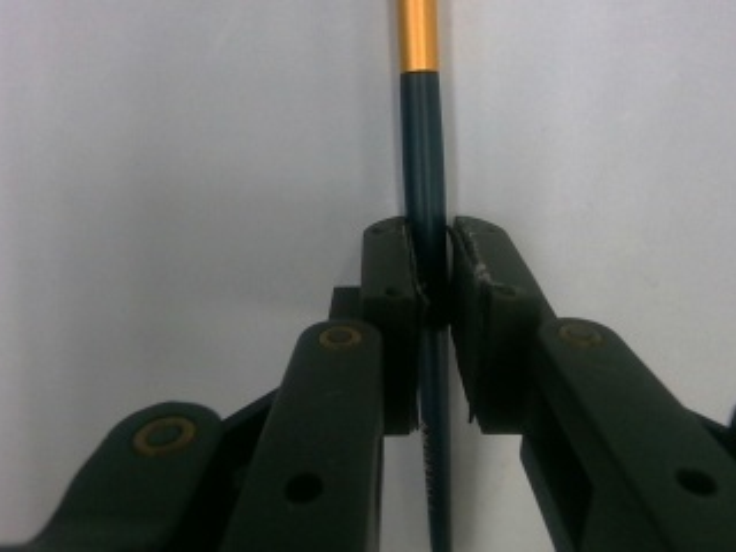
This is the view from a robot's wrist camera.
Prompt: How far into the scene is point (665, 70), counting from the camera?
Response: 10 centimeters

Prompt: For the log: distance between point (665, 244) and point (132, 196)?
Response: 12 centimeters

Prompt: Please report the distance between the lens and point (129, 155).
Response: 11 centimeters

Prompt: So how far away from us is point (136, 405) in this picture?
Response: 12 centimeters

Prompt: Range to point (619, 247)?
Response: 11 centimeters

